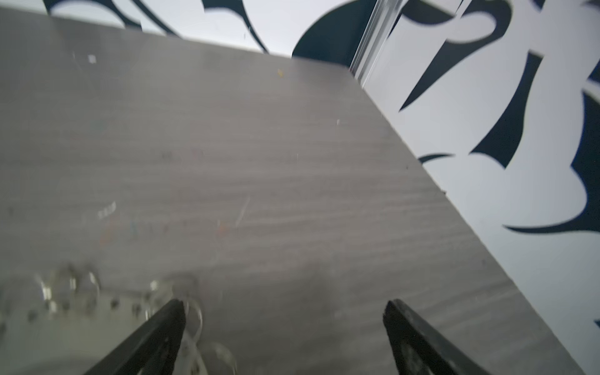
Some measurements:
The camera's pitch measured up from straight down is 44 deg.
